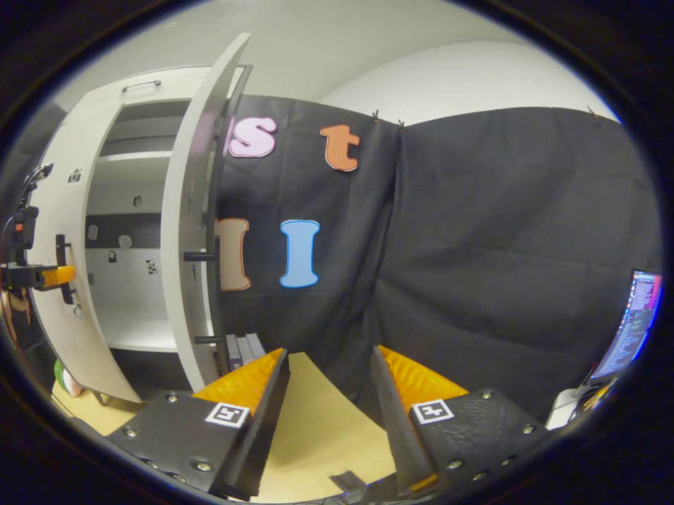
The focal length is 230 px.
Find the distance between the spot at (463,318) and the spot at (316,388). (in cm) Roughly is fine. 18 cm.
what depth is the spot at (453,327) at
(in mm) 224 mm.
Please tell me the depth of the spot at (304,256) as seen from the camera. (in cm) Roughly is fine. 26 cm.
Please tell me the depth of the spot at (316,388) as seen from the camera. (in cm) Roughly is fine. 19 cm.
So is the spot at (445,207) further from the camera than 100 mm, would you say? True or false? True.
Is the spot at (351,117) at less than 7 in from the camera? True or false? False.
